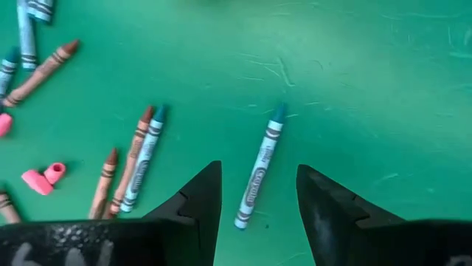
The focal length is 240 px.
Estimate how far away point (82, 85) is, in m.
0.19
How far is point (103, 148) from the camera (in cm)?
19.1
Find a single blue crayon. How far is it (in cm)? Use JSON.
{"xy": [259, 166], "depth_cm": 15.3}
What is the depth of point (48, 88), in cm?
20.0
